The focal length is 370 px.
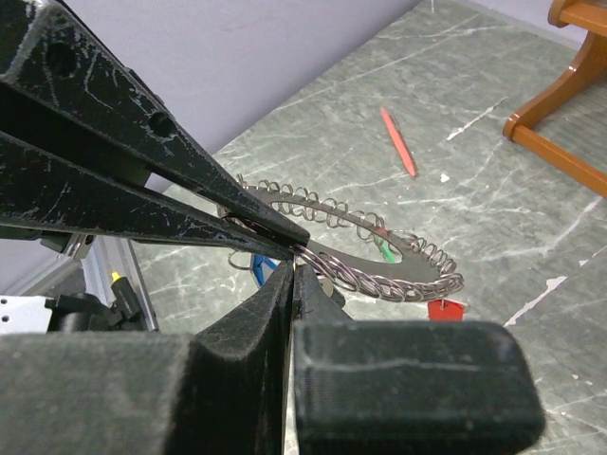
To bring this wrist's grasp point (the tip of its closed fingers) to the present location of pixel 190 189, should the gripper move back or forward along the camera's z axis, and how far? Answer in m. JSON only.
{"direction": "back", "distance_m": 0.018}

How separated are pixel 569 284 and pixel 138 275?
57.4 cm

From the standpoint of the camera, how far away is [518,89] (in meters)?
0.520

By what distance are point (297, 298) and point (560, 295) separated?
38.2cm

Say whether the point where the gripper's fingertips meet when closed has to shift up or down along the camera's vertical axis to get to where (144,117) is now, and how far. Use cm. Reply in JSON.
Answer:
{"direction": "up", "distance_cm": 4.9}

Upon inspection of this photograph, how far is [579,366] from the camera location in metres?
0.345

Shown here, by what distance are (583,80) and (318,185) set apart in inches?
14.52

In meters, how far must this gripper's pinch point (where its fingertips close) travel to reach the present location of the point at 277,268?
0.018

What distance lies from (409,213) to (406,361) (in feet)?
1.529

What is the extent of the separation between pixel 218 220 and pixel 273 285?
0.040m

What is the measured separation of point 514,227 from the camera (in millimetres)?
429

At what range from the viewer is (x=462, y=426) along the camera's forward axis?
0.029m

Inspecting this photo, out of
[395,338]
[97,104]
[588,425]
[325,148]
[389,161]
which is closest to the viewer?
[395,338]

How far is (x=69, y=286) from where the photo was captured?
0.641 meters

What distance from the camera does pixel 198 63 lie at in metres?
0.588

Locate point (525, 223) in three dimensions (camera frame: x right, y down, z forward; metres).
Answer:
(0.248, -0.002, 0.427)

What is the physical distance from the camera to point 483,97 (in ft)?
1.751

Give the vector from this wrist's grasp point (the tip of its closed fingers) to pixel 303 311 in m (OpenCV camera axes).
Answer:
(0.001, 0.005, -0.057)

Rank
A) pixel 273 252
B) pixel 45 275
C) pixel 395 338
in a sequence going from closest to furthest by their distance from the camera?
pixel 395 338 → pixel 273 252 → pixel 45 275

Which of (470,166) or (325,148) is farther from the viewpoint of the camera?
(325,148)

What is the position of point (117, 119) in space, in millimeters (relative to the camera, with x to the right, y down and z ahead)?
(-54, -29, 104)

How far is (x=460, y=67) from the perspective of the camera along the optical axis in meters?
0.577

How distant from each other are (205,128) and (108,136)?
0.596m

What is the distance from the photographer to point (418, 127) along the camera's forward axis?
1.792 ft

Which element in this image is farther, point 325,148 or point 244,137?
point 244,137

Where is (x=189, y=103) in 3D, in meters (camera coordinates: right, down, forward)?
(-0.203, -0.203, 0.623)
